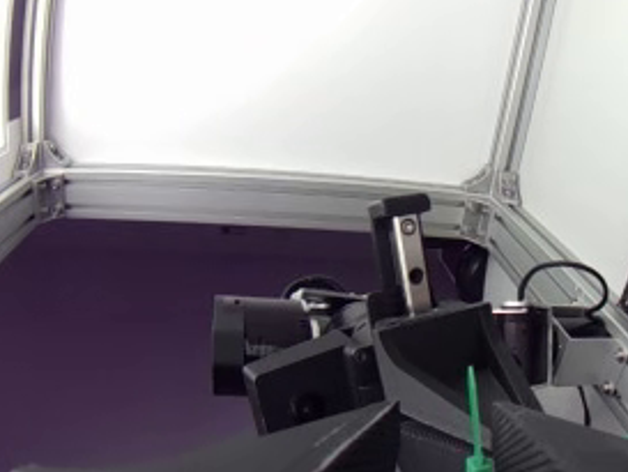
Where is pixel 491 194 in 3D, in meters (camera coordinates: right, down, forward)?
(0.274, -0.067, 0.784)

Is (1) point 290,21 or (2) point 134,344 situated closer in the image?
(1) point 290,21

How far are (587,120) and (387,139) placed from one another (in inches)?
12.37

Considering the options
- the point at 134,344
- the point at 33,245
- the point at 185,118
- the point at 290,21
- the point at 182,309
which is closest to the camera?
the point at 290,21

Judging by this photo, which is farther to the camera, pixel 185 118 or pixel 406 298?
pixel 185 118

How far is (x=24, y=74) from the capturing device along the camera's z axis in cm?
69.2

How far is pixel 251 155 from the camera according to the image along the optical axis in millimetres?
800

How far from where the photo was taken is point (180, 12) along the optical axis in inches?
27.98

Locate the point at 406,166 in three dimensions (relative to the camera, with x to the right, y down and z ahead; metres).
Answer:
(0.143, -0.110, 0.813)

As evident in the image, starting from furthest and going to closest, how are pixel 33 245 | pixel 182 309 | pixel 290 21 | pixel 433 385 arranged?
pixel 33 245 → pixel 182 309 → pixel 290 21 → pixel 433 385

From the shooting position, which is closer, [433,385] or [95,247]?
[433,385]

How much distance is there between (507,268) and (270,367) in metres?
0.581

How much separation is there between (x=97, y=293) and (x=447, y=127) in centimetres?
217.5

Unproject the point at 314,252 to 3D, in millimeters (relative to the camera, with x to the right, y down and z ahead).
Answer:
(-1, 93, 3064)

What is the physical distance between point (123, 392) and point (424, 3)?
1825 mm

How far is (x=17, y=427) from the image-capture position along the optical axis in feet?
5.580

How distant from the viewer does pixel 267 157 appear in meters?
0.802

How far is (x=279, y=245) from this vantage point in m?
3.092

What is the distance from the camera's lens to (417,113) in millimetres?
780

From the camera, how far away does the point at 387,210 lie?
0.204 metres

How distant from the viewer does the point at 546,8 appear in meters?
0.675

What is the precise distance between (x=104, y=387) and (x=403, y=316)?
6.728ft

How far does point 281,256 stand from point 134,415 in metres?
1.368
